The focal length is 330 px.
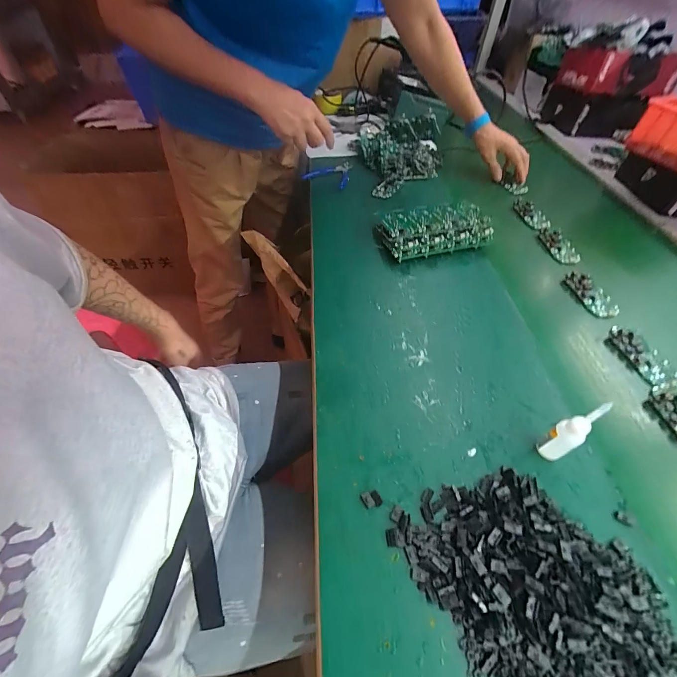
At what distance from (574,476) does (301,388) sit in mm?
369

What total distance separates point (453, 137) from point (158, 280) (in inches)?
49.75

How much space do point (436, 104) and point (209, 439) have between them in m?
1.00

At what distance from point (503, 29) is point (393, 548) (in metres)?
1.86

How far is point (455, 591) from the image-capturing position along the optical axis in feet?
0.87

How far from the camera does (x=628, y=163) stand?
73.9cm

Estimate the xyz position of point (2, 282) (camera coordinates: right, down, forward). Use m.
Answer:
(-0.168, -0.028, 0.164)

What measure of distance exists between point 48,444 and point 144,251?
1416 mm

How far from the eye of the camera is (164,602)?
34.3 centimetres

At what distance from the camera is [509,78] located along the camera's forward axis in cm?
129.0

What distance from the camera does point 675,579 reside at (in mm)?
277

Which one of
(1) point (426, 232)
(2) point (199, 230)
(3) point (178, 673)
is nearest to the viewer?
(3) point (178, 673)

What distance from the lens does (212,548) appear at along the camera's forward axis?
0.36 metres

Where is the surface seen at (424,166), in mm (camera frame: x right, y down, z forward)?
(194, -389, 745)

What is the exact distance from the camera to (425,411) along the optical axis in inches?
14.82

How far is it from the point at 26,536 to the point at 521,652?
0.33 m

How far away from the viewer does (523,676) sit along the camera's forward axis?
0.23 meters

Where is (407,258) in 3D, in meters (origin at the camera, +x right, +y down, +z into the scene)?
(0.113, -0.130, 0.534)

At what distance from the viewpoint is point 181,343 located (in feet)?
1.85

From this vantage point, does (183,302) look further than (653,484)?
Yes

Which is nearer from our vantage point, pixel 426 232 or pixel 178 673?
pixel 178 673

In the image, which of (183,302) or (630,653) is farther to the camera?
(183,302)

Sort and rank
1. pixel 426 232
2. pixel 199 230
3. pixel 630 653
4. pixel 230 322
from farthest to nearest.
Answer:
pixel 230 322
pixel 199 230
pixel 426 232
pixel 630 653
